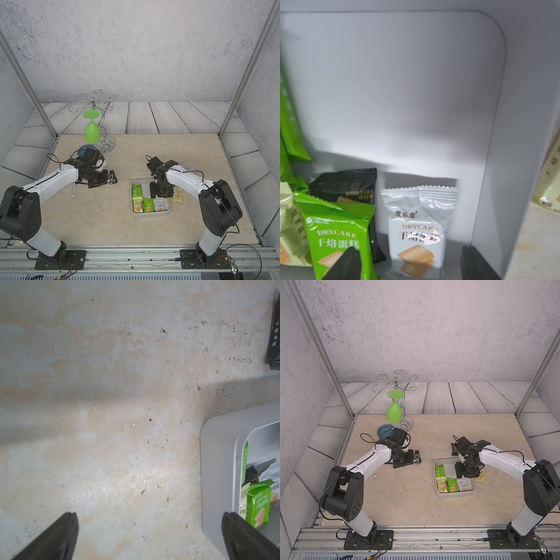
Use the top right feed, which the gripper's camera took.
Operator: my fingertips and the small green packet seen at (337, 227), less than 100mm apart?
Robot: Yes
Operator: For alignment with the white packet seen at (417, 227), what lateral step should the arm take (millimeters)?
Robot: Close to 3mm to the right.
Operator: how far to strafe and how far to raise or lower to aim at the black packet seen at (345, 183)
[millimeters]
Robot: 49mm to the left and 3mm up, roughly.
